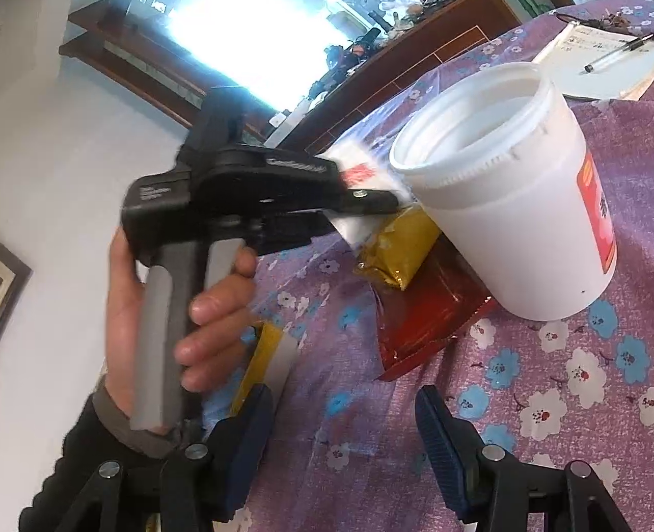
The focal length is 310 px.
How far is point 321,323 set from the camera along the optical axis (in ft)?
0.994

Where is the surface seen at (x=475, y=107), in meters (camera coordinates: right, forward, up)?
(0.070, 0.125, 0.079)

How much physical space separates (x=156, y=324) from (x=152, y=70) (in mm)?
1851

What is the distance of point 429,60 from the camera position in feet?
2.936

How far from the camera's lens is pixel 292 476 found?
0.200 m

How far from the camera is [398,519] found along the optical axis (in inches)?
4.71

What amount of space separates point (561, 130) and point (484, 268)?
7.2cm

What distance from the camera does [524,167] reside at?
81 mm

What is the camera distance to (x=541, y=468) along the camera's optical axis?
57 millimetres

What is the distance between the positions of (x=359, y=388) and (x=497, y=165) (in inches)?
6.89

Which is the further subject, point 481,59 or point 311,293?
point 481,59

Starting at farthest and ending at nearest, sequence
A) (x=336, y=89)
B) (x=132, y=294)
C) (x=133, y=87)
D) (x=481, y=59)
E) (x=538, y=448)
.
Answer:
(x=133, y=87), (x=336, y=89), (x=481, y=59), (x=132, y=294), (x=538, y=448)

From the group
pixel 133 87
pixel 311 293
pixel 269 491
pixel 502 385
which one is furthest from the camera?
pixel 133 87

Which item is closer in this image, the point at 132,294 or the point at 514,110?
the point at 514,110

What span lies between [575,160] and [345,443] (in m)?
0.203

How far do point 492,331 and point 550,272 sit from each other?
0.059 metres

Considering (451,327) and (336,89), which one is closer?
(451,327)

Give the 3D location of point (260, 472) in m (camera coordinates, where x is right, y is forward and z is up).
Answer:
(-0.063, 0.231, -0.182)

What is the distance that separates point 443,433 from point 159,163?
6.206 ft

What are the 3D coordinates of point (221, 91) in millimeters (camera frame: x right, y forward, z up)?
(-71, 178, 118)

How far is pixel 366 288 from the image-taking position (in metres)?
0.279

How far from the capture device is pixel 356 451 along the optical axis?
17.3cm

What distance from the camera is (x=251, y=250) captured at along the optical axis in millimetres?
174
